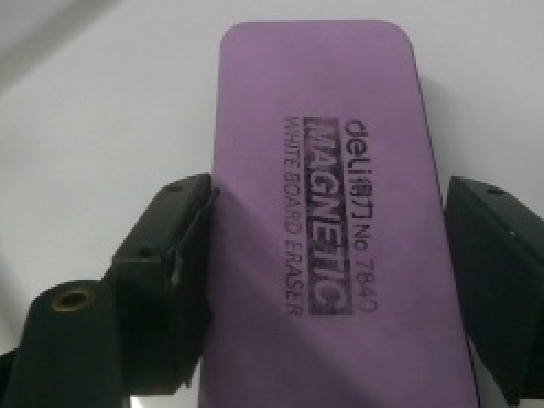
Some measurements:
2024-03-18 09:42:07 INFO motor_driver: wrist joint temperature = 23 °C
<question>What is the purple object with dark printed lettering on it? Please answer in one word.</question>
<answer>Eraser</answer>
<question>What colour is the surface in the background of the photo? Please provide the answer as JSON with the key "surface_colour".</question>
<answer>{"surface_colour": "white"}</answer>
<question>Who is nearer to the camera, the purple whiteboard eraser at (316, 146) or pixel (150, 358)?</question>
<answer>pixel (150, 358)</answer>
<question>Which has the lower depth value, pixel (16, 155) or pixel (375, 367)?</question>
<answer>pixel (375, 367)</answer>
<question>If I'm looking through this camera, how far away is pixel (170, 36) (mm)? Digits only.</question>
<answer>184</answer>
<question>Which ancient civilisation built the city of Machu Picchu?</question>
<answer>The Inca civilisation</answer>
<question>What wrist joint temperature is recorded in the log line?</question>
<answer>The recorded wrist joint temperature is 23 °C.</answer>
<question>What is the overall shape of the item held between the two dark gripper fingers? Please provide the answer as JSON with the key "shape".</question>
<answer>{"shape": "rectangular with rounded corners"}</answer>
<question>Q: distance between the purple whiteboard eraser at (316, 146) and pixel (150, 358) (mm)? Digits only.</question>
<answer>49</answer>
